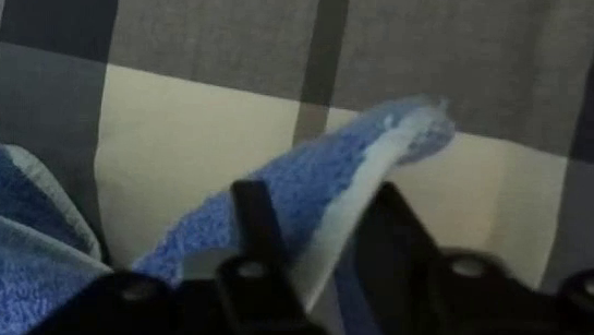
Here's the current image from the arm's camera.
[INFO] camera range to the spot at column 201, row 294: 129 millimetres
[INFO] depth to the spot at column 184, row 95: 265 millimetres
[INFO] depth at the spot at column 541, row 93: 219 millimetres
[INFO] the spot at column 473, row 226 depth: 232 millimetres
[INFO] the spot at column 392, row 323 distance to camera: 150 millimetres
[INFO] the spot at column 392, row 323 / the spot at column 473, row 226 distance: 89 millimetres
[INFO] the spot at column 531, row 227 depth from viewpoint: 224 millimetres
